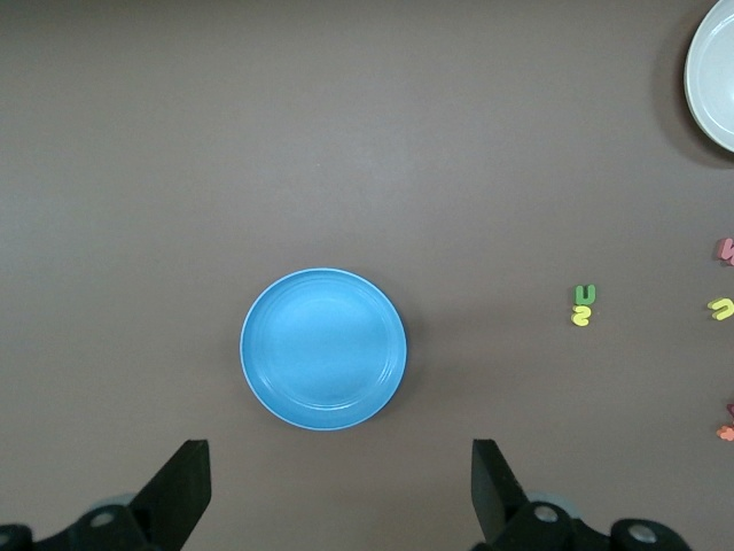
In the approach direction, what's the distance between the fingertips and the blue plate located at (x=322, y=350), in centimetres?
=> 37.9
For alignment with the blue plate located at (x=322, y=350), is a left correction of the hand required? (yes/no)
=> Yes
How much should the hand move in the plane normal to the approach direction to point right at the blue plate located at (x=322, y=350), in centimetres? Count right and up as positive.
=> (-4.9, -5.7)
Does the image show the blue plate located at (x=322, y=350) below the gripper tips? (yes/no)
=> No
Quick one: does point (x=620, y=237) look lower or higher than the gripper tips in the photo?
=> Higher
